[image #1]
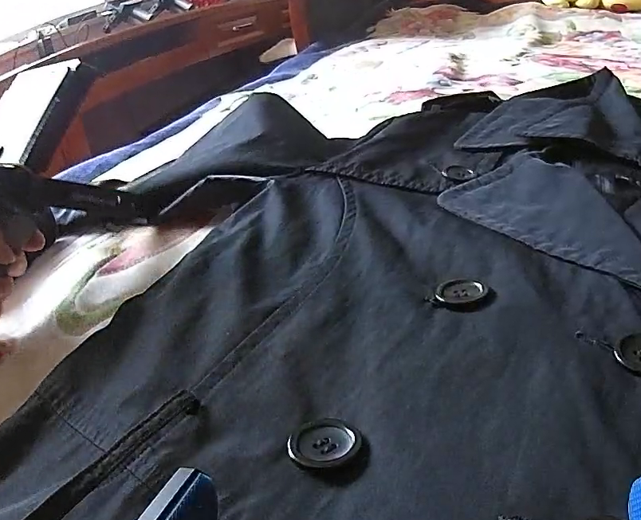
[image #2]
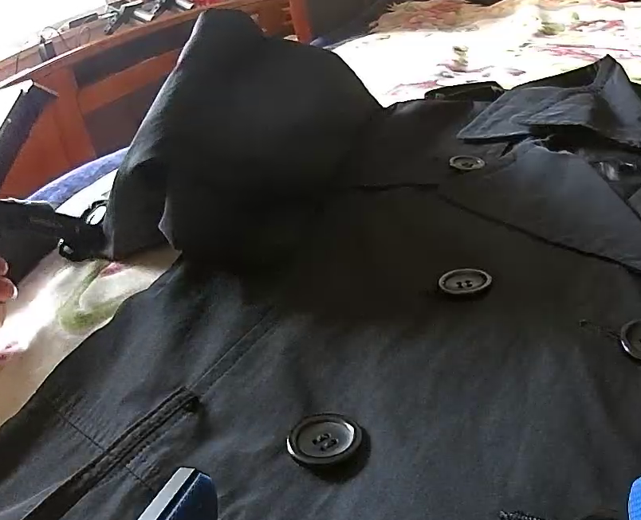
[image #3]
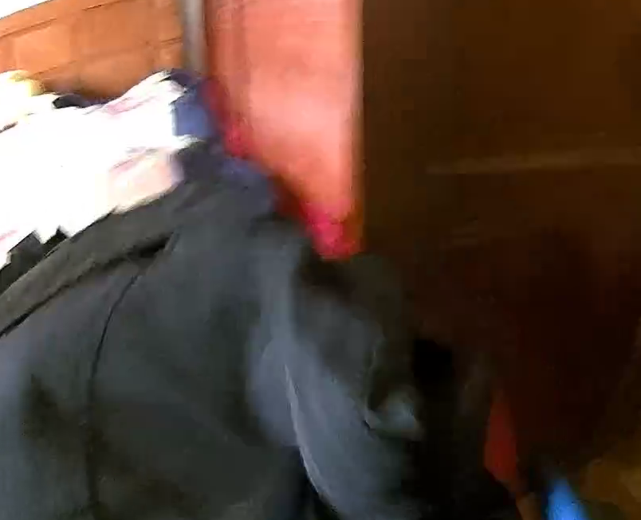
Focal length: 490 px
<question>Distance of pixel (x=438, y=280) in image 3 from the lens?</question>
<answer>It's about 0.518 metres away.</answer>
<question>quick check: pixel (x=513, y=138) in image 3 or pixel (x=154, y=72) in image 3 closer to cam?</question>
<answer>It's pixel (x=513, y=138) in image 3.</answer>
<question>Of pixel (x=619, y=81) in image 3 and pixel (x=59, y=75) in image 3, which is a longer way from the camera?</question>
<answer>pixel (x=59, y=75) in image 3</answer>
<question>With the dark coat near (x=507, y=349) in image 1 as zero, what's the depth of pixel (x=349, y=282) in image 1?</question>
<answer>About 0.059 metres further away.</answer>
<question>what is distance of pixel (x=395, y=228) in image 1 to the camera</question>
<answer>0.258 metres, roughly.</answer>
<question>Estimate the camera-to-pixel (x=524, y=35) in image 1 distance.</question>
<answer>Estimated at 1.030 metres.</answer>
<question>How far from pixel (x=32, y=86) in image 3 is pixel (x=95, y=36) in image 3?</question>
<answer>The distance is about 0.290 metres.</answer>
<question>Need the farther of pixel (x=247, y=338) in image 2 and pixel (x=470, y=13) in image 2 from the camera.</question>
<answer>Pixel (x=470, y=13) in image 2 is the more distant one.</answer>
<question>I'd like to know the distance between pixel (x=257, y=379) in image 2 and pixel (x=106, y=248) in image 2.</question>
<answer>They're about 0.196 metres apart.</answer>
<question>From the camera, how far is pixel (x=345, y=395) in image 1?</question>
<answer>0.163 metres from the camera.</answer>
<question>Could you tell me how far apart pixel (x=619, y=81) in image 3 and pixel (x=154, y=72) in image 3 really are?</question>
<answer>I get 1.685 metres.</answer>
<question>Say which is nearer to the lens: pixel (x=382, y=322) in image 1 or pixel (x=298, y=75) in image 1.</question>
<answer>Pretty sure it's pixel (x=382, y=322) in image 1.</answer>
